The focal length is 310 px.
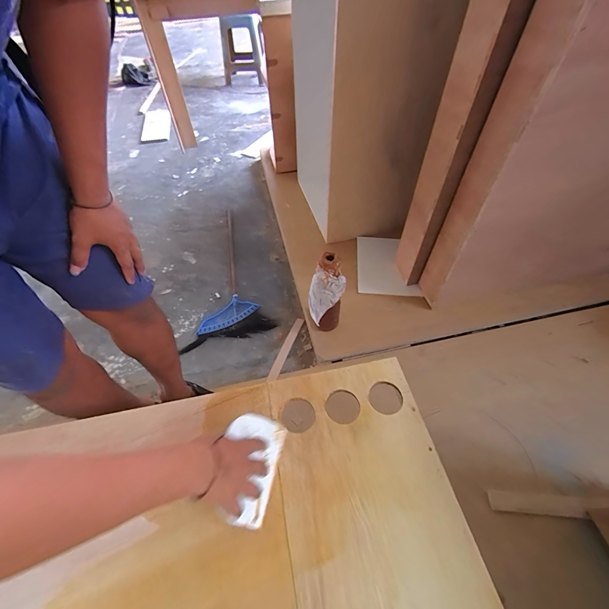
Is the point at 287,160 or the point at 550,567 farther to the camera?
the point at 287,160

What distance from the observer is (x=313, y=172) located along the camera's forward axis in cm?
136.8

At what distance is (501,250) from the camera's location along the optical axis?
1110mm

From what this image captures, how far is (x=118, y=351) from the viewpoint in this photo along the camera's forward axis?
1.064m

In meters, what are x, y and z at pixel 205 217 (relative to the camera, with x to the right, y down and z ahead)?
(-0.504, -0.440, 1.550)

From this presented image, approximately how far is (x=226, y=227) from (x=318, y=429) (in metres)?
1.208

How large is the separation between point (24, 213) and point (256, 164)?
1624 millimetres

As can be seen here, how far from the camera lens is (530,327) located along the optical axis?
3.168ft

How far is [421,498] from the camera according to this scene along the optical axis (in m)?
0.465

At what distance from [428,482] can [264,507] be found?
0.258m

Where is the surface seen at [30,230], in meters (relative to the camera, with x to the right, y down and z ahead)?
(-0.372, -0.100, 0.415)

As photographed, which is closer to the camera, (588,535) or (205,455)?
(205,455)

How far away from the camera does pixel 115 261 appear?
502 mm

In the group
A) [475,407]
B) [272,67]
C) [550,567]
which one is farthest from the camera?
[272,67]

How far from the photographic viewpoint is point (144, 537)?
45.8 centimetres

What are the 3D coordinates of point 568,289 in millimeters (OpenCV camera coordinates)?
(867, -49, 1002)

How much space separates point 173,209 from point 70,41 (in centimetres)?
137.2

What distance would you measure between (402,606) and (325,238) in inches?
45.31

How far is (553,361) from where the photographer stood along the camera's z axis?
0.901 metres

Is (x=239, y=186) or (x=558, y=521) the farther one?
(x=239, y=186)

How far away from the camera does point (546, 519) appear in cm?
68.9

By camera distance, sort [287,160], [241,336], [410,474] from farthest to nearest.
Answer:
[287,160] → [241,336] → [410,474]

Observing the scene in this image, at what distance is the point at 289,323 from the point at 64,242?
0.778m
